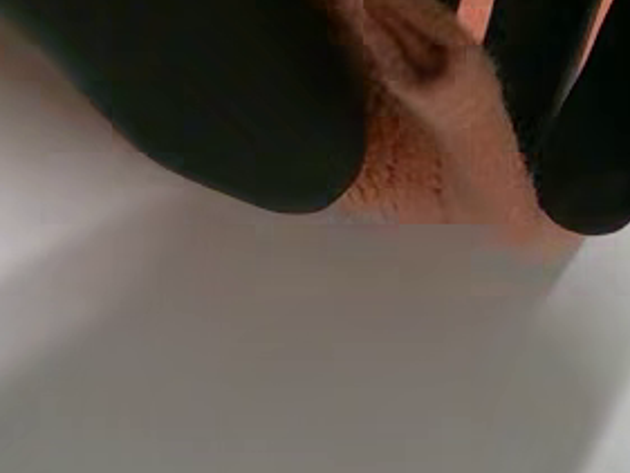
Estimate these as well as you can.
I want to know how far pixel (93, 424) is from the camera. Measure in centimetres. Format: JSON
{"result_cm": 13.7}
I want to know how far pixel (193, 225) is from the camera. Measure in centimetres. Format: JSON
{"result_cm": 16.5}
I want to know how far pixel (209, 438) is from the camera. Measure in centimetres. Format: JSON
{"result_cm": 14.1}
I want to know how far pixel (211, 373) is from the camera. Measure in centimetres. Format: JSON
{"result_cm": 14.8}
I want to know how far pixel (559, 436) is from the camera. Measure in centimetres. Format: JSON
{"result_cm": 16.7}
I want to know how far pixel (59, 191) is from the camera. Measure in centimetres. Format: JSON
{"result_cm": 16.0}
